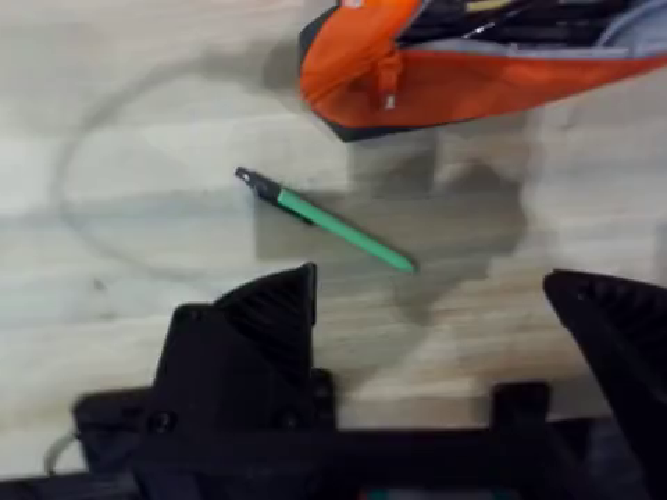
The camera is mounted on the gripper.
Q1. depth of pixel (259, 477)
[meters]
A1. 0.106 m from the camera.

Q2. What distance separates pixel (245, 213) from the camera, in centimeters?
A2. 36.1 cm from the camera.

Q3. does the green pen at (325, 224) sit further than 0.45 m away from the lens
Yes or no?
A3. no

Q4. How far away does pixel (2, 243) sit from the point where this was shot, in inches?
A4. About 13.9 in.

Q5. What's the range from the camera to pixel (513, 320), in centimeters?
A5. About 39.8 cm from the camera.

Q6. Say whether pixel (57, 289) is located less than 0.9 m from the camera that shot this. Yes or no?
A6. yes

